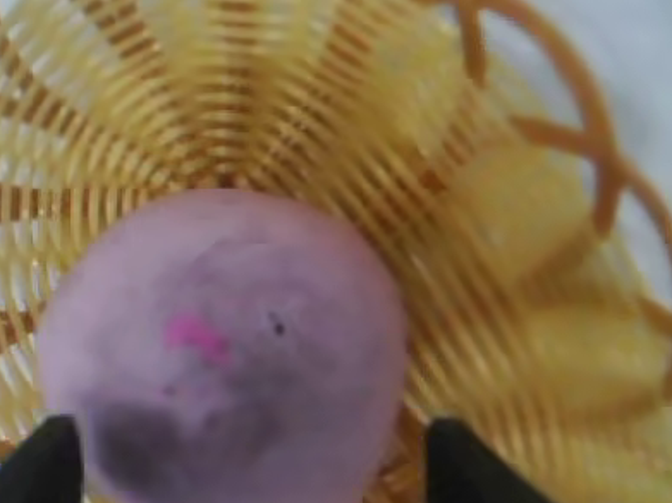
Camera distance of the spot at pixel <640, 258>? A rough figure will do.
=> 18 centimeters
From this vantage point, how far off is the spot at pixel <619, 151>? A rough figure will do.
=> 18 centimeters
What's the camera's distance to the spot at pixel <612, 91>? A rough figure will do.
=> 19 centimeters
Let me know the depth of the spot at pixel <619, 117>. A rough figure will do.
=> 19 centimeters
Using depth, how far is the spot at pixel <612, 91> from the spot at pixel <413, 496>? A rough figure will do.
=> 9 centimeters
